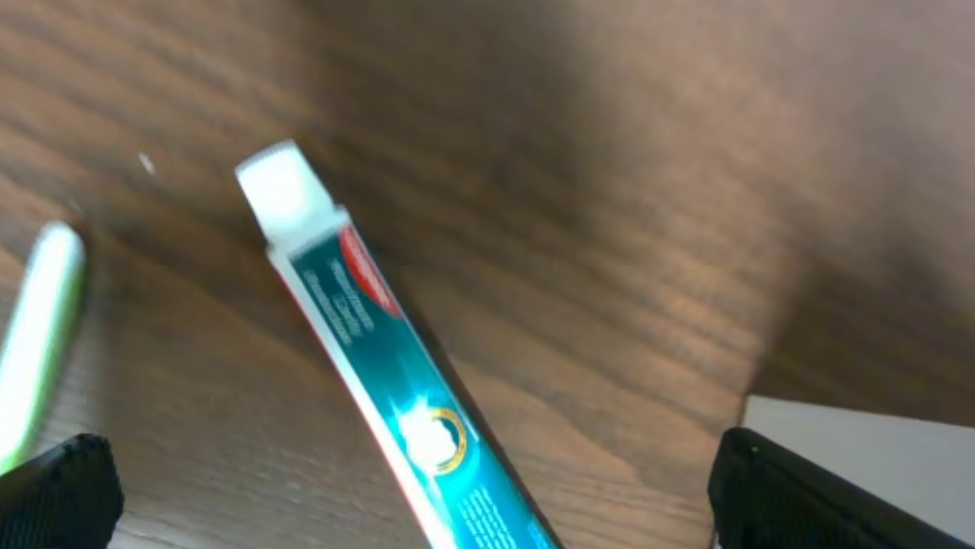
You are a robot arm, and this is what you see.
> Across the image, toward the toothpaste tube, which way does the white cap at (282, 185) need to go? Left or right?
right
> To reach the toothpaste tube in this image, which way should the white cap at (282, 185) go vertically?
down
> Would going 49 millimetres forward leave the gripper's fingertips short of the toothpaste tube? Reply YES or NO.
NO.
